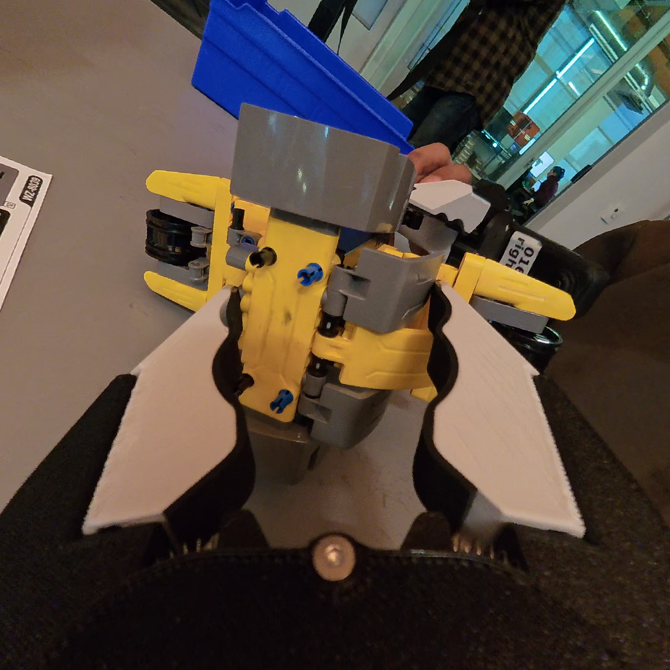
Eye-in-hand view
**If you measured straight from pixel (611, 422) to pixel (455, 86) with a ruler, what would you get?**
Approx. 1.810 meters

**What's the camera depth reading for pixel (611, 422)?**
Approx. 0.278 meters

**Give me the range from the camera to pixel (217, 403).**
Approx. 0.083 meters

**Estimate the camera's range to pixel (229, 638).**
Approx. 0.046 meters

**How much larger is the depth of pixel (70, 60) than that of pixel (138, 305)?**
Approx. 0.100 meters

**What's the depth of pixel (455, 86) in this frame?**
Approx. 1.610 meters

**Can you measure pixel (229, 638) to pixel (524, 428)?**
Approx. 0.063 meters

